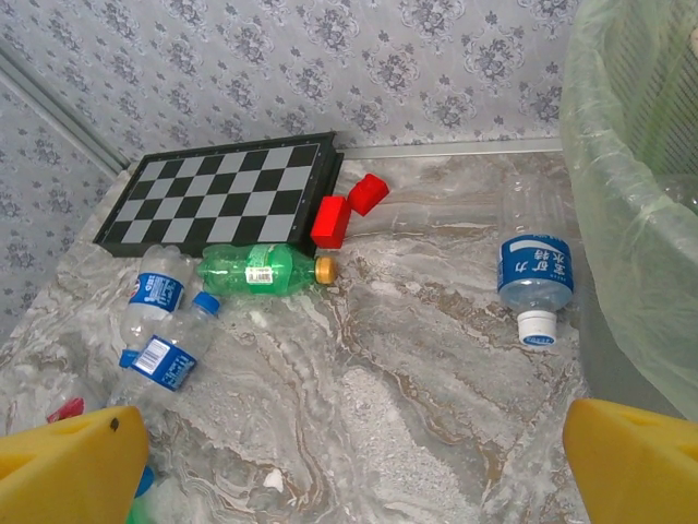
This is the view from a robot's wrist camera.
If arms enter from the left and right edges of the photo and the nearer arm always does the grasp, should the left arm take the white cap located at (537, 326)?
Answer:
No
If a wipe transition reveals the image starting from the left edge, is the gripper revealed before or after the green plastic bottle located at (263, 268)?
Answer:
After
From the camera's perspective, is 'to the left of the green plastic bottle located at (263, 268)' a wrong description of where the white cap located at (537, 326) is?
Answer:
Yes
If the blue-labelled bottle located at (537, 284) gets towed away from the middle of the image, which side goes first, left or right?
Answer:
Right
